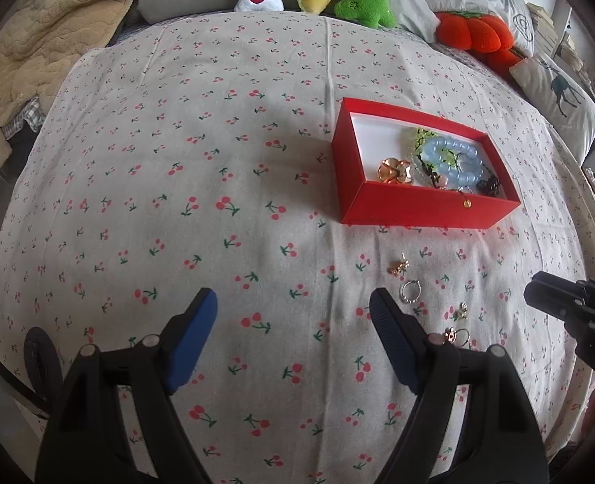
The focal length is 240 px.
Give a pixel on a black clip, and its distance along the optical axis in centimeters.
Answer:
[488,185], 16.6 centimeters

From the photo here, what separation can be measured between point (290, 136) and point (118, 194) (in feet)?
0.557

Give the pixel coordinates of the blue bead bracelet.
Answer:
(444, 143)

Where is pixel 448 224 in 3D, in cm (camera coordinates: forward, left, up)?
(18.9, -13.9, 1.4)

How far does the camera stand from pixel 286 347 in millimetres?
143

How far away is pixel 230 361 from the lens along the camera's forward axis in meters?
0.135

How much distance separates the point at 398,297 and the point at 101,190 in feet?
0.918

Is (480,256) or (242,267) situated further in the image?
(480,256)

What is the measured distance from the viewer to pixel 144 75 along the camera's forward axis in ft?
0.841

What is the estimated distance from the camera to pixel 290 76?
25.4 cm

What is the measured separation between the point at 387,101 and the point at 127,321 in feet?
1.123

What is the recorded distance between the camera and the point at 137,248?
0.502 ft

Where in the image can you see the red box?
(418, 213)

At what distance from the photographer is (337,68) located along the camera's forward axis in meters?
0.275

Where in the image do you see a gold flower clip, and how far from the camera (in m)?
(395, 171), 0.153 m

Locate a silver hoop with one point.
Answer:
(410, 291)

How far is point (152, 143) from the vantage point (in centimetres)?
19.6

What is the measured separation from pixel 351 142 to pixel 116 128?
272 millimetres

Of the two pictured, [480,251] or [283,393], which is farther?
[480,251]

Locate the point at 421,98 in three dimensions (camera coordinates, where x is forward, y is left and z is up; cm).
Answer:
(26.7, -18.1, 20.4)

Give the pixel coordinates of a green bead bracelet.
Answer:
(420, 134)

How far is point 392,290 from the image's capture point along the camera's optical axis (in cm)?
17.0

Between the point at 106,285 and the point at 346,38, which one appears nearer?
the point at 106,285
